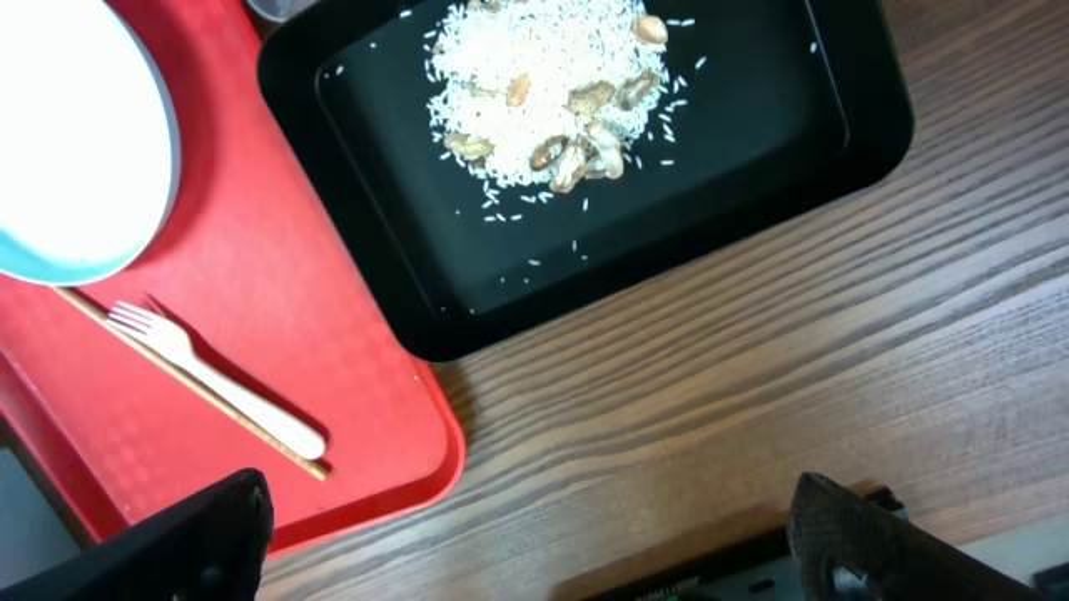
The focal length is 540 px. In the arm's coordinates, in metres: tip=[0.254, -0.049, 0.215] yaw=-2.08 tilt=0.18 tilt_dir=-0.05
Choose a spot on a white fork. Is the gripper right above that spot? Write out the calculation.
White fork: pixel (151, 328)
Going straight down, the gripper lands at: (563, 258)
Gap right in the image ≈ -0.266 m
Gap up in the image ≈ -0.051 m
Image right, in the arm's axes = (cos(yaw), sin(yaw)) = (cos(-2.08), sin(-2.08)) = (-0.487, -0.873)
Image up, in the arm's axes = (-sin(yaw), cos(yaw)) = (0.873, -0.487)
Move = gap right · image right + gap up · image up = -0.266 · (-0.487, -0.873) + (-0.051) · (0.873, -0.487) = (0.085, 0.257) m
New position = tip + move = (0.254, -0.049) + (0.085, 0.257) = (0.339, 0.208) m
Length of the move = √(0.085² + 0.257²) = 0.271 m
Lined up (within 0.02 m)? 0.271 ≥ 0.02, so no
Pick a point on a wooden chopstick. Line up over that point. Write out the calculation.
Wooden chopstick: pixel (84, 306)
Going straight down, the gripper lands at: (563, 258)
Gap right in the image ≈ -0.307 m
Gap up in the image ≈ -0.037 m
Image right, in the arm's axes = (cos(yaw), sin(yaw)) = (cos(-2.08), sin(-2.08)) = (-0.487, -0.873)
Image up, in the arm's axes = (-sin(yaw), cos(yaw)) = (0.873, -0.487)
Move = gap right · image right + gap up · image up = -0.307 · (-0.487, -0.873) + (-0.037) · (0.873, -0.487) = (0.117, 0.286) m
New position = tip + move = (0.254, -0.049) + (0.117, 0.286) = (0.371, 0.237) m
Length of the move = √(0.117² + 0.286²) = 0.309 m
Lined up before moving (within 0.02 m)? 0.309 ≥ 0.02, so no
